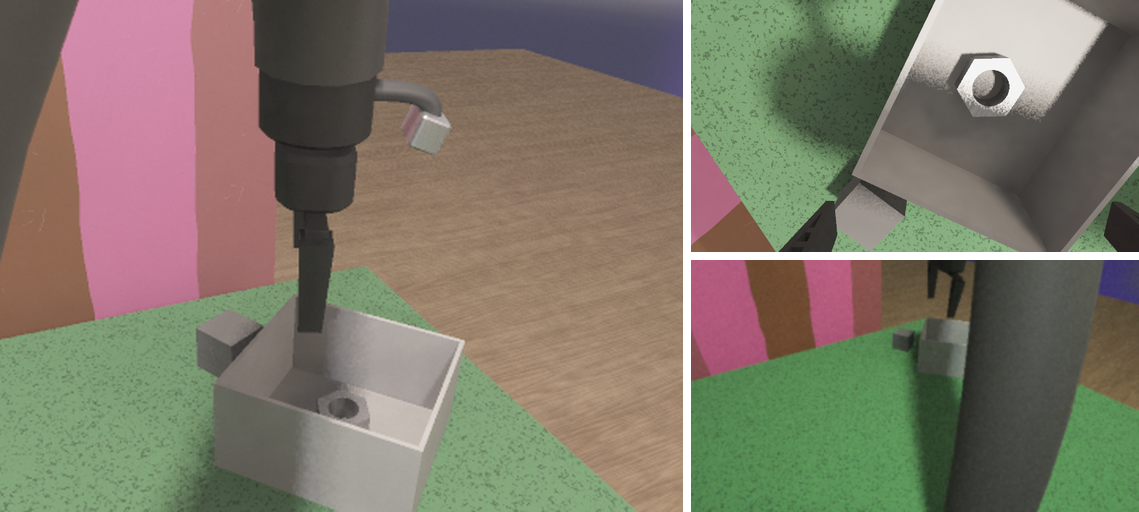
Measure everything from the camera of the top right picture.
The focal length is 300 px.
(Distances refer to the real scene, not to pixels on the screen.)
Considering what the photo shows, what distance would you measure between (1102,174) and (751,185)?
0.261 metres

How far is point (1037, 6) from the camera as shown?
202mm

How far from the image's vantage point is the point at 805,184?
0.838ft

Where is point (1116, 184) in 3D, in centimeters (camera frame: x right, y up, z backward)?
(10.6, -3.1, -16.0)

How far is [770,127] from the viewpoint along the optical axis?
24.1 cm

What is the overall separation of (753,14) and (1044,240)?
0.814 ft

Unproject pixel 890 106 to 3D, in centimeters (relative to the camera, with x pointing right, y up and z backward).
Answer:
(-1.2, 1.0, -15.2)

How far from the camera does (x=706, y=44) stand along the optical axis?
0.223 metres

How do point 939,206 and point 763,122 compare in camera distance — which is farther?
point 763,122

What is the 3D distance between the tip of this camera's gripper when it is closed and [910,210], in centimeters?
14.6

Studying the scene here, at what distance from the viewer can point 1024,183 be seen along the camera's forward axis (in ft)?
0.795

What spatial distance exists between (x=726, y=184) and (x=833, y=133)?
1.593 feet

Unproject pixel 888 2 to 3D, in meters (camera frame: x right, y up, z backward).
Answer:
(-0.018, 0.085, -0.208)

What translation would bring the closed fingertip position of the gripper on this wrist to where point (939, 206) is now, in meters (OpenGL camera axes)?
(-0.008, -0.009, -0.053)

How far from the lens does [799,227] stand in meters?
0.270

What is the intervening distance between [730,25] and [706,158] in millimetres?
465

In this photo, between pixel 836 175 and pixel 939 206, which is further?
pixel 836 175

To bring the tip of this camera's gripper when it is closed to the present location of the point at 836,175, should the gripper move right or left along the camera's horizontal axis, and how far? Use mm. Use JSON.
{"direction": "left", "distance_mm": 88}

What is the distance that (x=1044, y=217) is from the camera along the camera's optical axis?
20.2 cm

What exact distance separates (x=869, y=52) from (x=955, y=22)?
0.210 ft

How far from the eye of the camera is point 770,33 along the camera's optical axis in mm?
218

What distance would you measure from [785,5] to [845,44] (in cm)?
4.8

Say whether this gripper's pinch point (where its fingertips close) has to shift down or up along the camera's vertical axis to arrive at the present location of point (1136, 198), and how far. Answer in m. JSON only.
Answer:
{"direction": "down", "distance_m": 0.022}

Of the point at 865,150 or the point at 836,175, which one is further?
the point at 836,175

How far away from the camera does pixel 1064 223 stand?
18.1 centimetres
